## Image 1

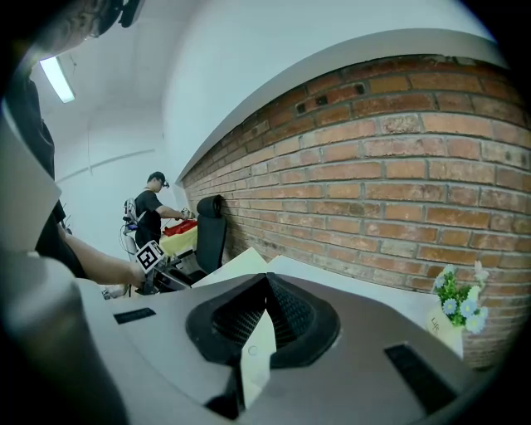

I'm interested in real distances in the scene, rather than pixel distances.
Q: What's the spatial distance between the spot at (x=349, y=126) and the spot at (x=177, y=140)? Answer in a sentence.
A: The 3D distance between the spot at (x=349, y=126) and the spot at (x=177, y=140) comes to 1.409 m.
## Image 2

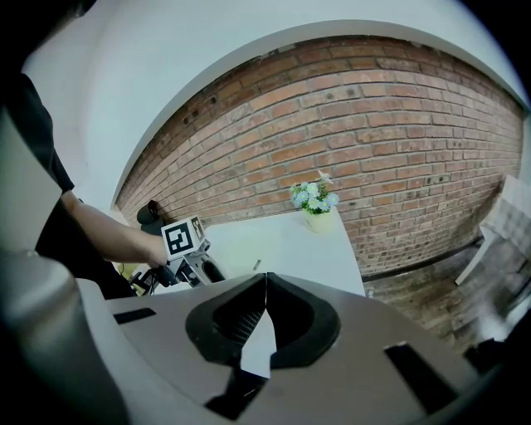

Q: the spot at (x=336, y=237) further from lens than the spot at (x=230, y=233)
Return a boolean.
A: False
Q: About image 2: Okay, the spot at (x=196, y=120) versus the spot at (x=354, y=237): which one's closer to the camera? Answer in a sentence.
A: Between the spot at (x=196, y=120) and the spot at (x=354, y=237), the one closer to the camera is the spot at (x=196, y=120).
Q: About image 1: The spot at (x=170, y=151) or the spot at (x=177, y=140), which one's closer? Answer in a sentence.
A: Between the spot at (x=170, y=151) and the spot at (x=177, y=140), the nearer to the camera turns out to be the spot at (x=177, y=140).
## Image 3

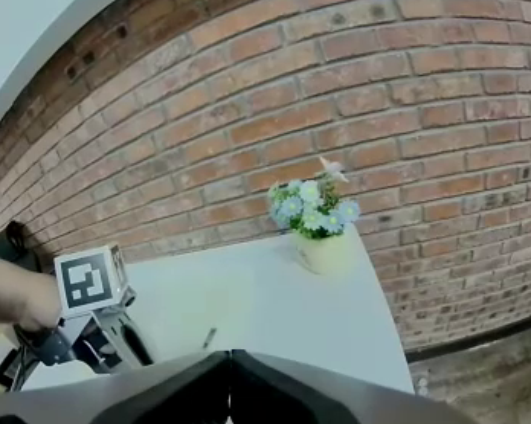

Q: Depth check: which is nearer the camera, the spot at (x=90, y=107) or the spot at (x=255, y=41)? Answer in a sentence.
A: Checking the spot at (x=90, y=107) against the spot at (x=255, y=41), the one with less depth is the spot at (x=255, y=41).
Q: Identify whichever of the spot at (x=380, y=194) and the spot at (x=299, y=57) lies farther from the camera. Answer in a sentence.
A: Comparing the spot at (x=299, y=57) and the spot at (x=380, y=194), the more distant object is the spot at (x=380, y=194).
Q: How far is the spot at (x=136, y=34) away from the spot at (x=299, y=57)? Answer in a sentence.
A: The vector from the spot at (x=136, y=34) to the spot at (x=299, y=57) has a length of 0.380 m.
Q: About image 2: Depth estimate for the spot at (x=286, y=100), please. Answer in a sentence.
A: The spot at (x=286, y=100) lies at roughly 0.384 m from the camera.
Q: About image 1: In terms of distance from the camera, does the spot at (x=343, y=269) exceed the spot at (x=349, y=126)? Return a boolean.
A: True
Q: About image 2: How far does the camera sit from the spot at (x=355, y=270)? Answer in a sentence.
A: From where the picture was taken, the spot at (x=355, y=270) is about 0.270 m away.
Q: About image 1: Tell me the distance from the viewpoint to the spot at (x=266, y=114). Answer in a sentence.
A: Seen from the camera, the spot at (x=266, y=114) lies at a depth of 0.451 m.
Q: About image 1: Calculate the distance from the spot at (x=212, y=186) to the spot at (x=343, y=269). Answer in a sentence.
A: The distance from the spot at (x=212, y=186) to the spot at (x=343, y=269) is 1.086 m.
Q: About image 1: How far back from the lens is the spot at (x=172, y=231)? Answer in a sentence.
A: The estimated depth of the spot at (x=172, y=231) from the camera is 1.352 m.
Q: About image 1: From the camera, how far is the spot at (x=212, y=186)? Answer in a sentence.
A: Seen from the camera, the spot at (x=212, y=186) lies at a depth of 1.037 m.
